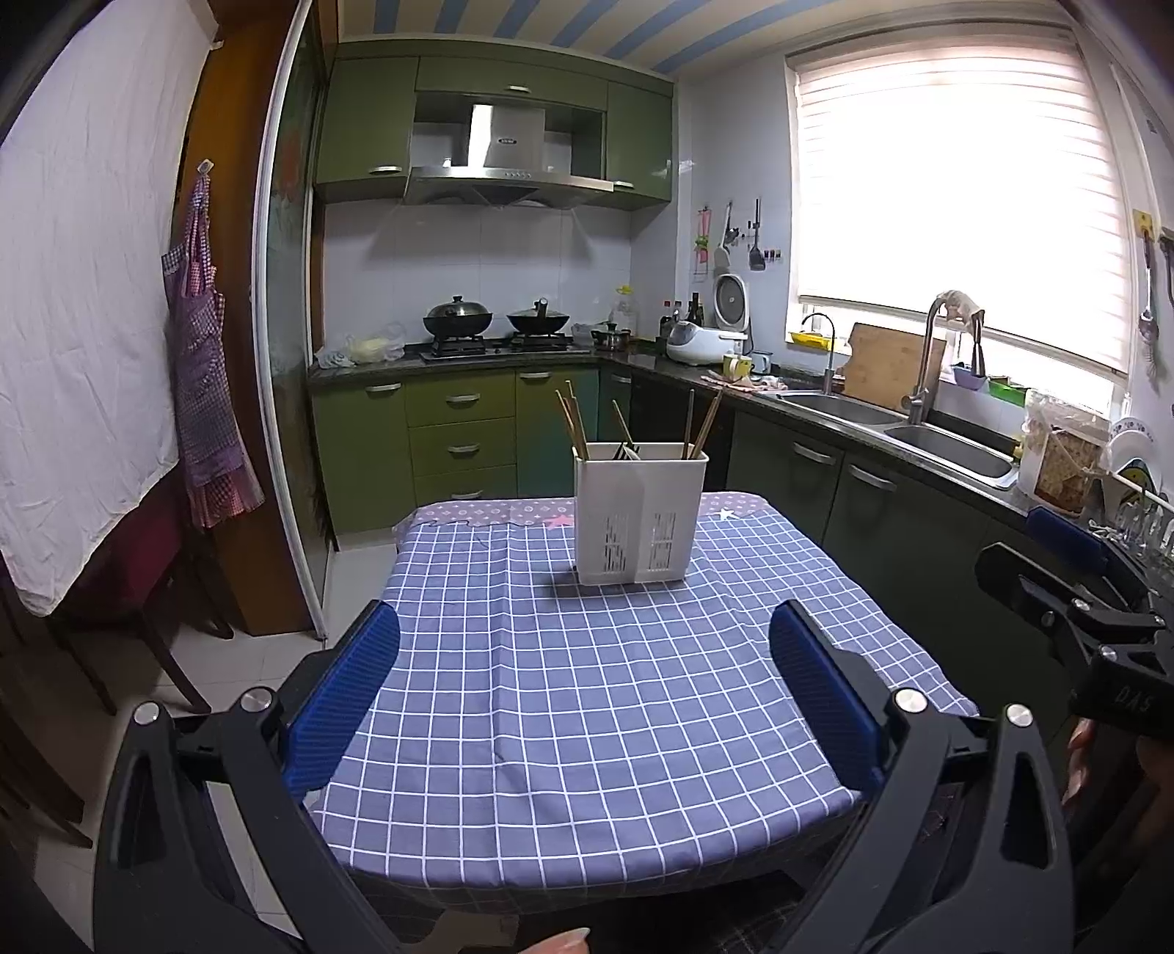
(1) Depth estimate for the white two-compartment utensil holder near (633, 508), please. (Unit: centimeters) Just the number.
Solution: 48.7
(2) Is the white two-compartment utensil holder near (633, 508) more than 9 centimetres in width? True or false?
Solution: true
(3) What distance separates the blue checked cloth near (560, 743) from the camera (centimeters)? Just the number.
Solution: 31.5
